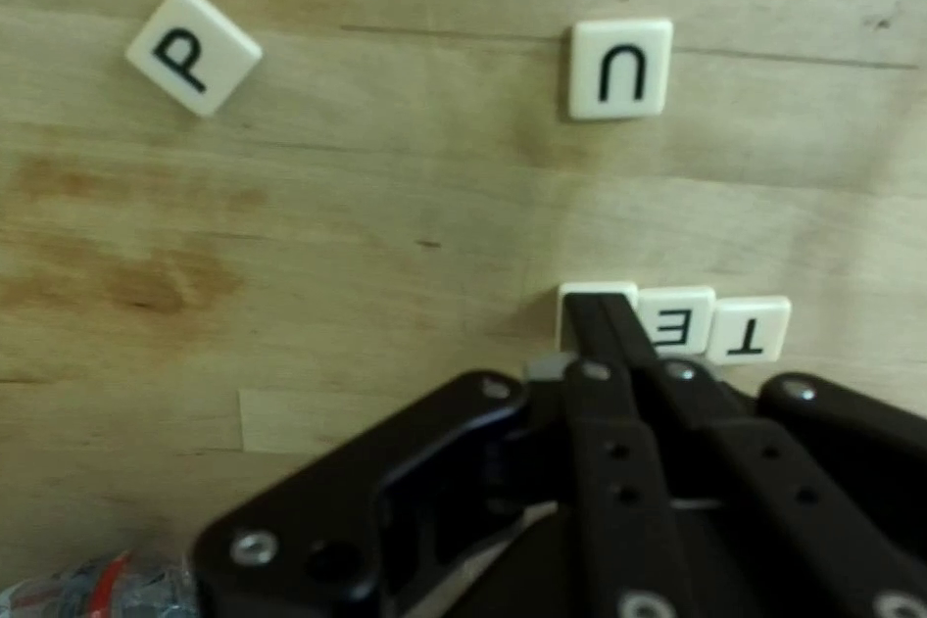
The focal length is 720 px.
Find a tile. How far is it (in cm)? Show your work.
Position in the image: (193, 51)
Opposite edges: (162, 88), (224, 16)
Span in the image = √((224 − 162)² + (88 − 16)²) = 95 px
Real span ≈ 1.9 cm
Distance from the camera = focal length × real span / span in the image = 720 × 1.9 / 95 = 14.4 cm
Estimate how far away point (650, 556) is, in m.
0.075
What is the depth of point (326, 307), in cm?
17.4
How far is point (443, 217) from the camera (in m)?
0.161
